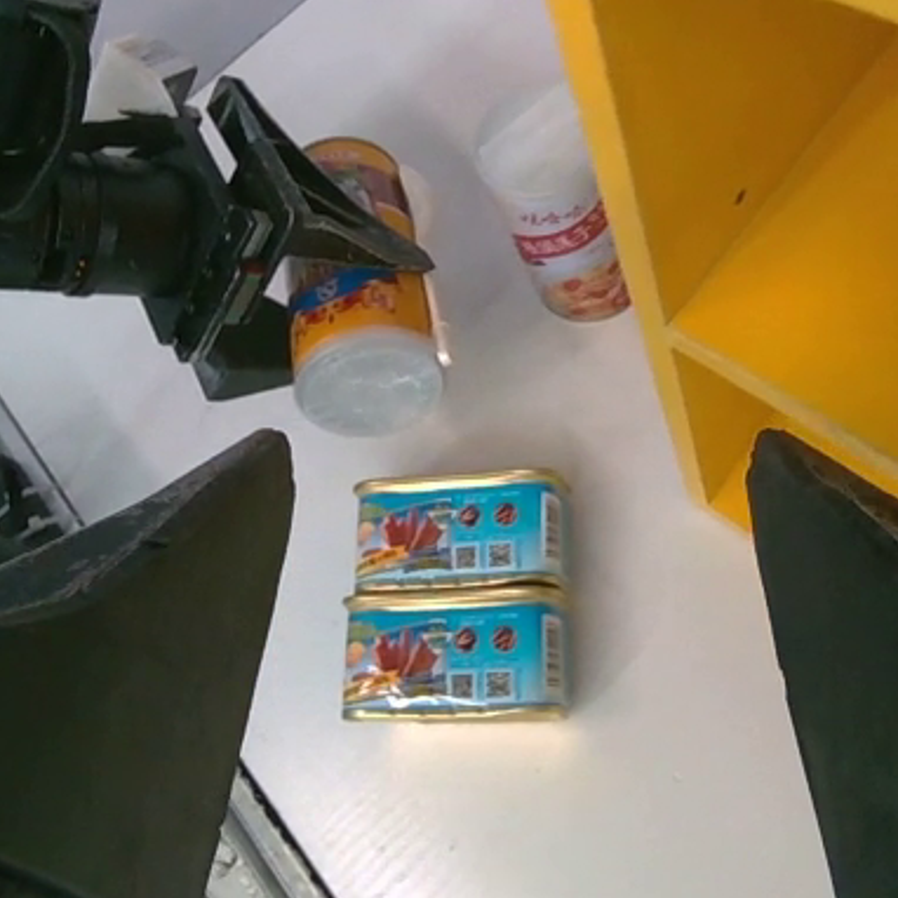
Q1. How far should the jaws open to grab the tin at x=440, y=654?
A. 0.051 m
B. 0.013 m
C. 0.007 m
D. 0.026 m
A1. A

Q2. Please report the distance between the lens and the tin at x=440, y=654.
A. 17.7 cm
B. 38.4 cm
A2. B

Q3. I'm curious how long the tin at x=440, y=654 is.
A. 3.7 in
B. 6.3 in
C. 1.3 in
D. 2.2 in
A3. A

